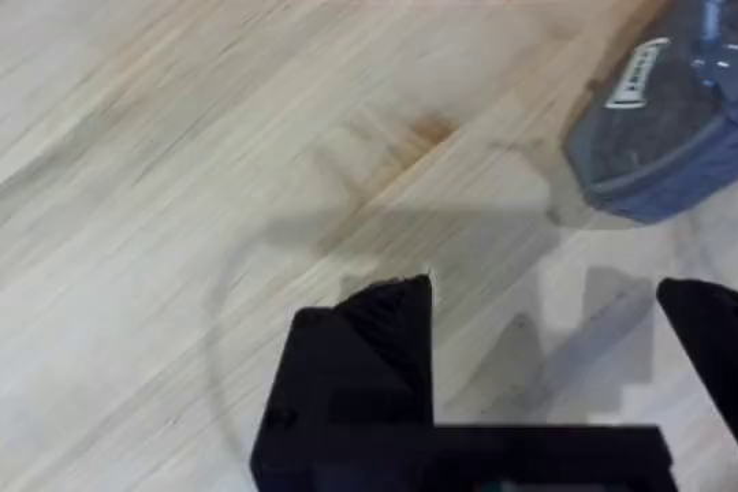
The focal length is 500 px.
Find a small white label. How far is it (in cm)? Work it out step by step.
Location: (626, 97)
Edge pixels: (623, 108), (660, 38)
Apparent size = √((660 - 623)² + (108 - 38)²) = 79 px
True size ≈ 4.1 cm
Distance = focal length × true size / apparent size = 500 × 4.1 / 79 = 25.9 cm
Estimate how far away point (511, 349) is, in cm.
29.2
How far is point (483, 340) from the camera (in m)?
0.291
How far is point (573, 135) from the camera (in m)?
0.284
